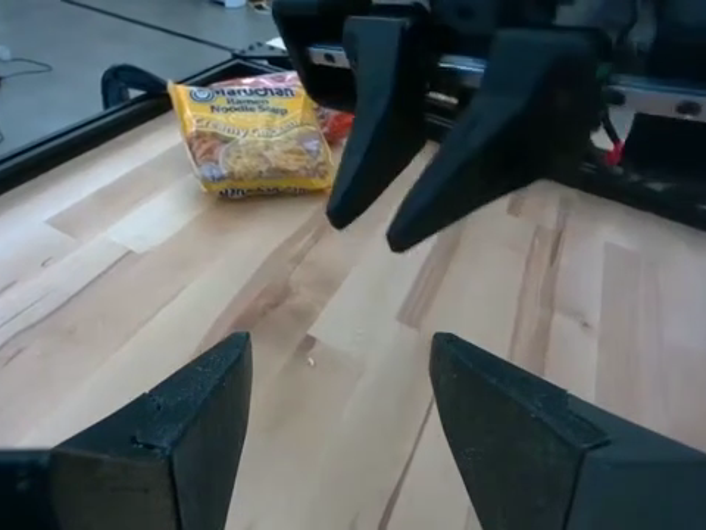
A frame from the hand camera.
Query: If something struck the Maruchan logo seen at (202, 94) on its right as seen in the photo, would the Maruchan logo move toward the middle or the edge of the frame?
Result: The edge.
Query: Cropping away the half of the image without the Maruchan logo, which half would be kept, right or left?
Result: Left.
